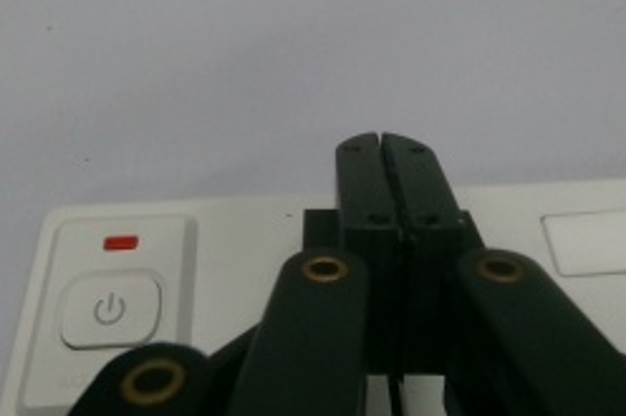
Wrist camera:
If a pan meant to centre the red-marked switch went the wrong way, which edge of the view would the red-marked switch drift toward, right or left? Answer: left
Would the red-marked switch be in the half of this photo touching the neighbouring image if the neighbour went on the left? Answer: yes
